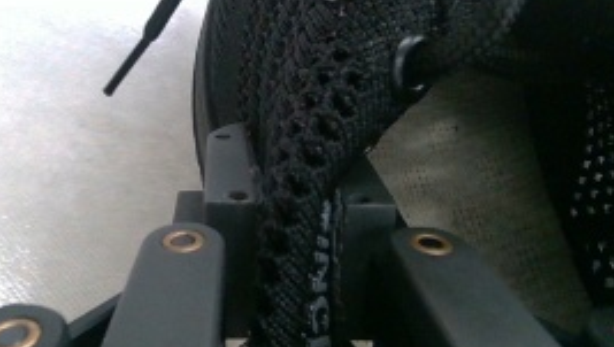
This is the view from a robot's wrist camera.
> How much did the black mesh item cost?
I can't tell from the photo.
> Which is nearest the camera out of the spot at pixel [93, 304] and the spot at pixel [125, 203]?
The spot at pixel [93, 304].
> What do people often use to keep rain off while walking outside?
An umbrella.
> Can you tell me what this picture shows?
A gripper's dark grey jaws are closed around part of a black mesh item that looks like a shoe, with a lace and an eyelet visible against a pale surface.
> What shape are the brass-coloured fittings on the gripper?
They are round rings.
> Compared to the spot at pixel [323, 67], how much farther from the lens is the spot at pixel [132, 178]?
287 mm.
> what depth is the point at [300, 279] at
77 mm.
